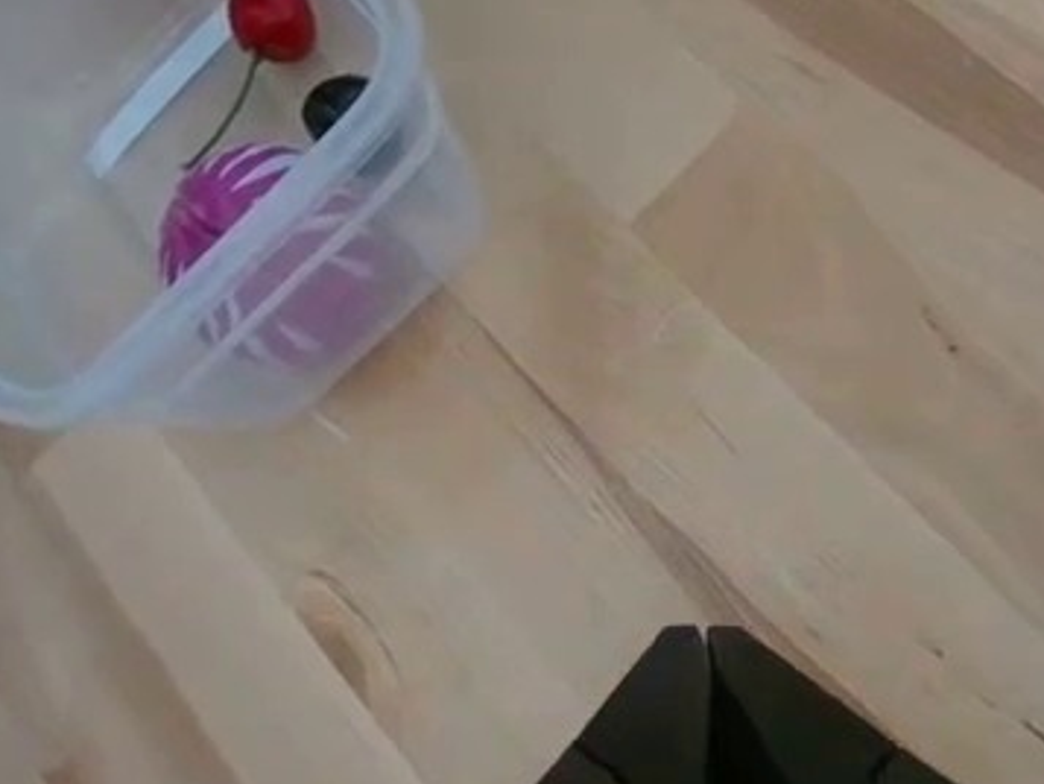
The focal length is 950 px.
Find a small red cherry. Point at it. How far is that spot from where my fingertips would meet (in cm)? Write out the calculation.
Where the fingertips would meet: pixel (722, 664), depth ≈ 10.9 cm
Small red cherry: pixel (270, 13), depth ≈ 26.9 cm
Forward = object depth − fingertip depth = 26.9 − 10.9 = 16.0 cm
Right of the fingertips ≈ -11.3 cm
Down from the fingertips ≈ -15.8 cm
Total distance = √(forward² + right² + down²) = √(16.0² + (-11.3)² + (-15.8)²) = 25.2 cm
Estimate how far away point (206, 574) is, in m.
0.27
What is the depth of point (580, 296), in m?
0.26
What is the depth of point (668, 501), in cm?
24.5
